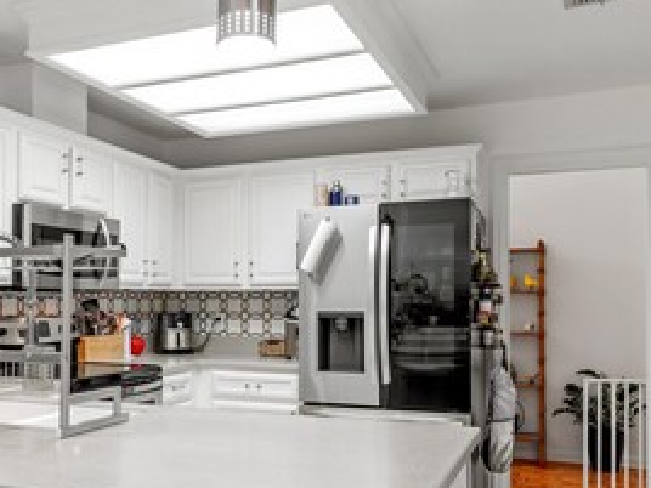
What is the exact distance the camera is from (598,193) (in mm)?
6374

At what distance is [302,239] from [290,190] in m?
0.60

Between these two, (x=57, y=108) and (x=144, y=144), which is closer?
(x=57, y=108)

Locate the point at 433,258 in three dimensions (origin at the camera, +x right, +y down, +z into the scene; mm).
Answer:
(534, 85, 3915)

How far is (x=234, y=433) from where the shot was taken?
188 centimetres

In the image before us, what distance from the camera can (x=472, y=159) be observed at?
4.36 meters

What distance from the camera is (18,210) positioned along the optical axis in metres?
3.28

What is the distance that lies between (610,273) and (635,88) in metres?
2.17

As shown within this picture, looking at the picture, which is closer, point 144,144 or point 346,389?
point 346,389

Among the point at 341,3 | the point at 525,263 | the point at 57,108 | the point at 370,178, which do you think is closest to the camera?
the point at 341,3

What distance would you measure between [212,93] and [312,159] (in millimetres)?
1626

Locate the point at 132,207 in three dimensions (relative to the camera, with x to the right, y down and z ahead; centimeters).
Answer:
(-114, -21, 428)

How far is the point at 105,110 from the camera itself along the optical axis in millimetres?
4667

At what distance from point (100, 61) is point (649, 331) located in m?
3.41

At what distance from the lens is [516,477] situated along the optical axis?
5601mm

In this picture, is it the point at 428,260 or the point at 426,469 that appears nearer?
the point at 426,469

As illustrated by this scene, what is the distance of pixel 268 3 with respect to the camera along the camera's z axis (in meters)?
1.54

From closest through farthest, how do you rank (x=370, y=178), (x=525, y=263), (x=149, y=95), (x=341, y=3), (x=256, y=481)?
(x=256, y=481)
(x=341, y=3)
(x=149, y=95)
(x=370, y=178)
(x=525, y=263)

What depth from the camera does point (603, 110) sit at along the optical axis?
456 centimetres

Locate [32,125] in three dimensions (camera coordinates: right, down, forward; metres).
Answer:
(-1.39, -0.56, 3.42)

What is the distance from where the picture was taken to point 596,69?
13.7 feet

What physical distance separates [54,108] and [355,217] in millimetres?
1677

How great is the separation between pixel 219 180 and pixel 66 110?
1.17m
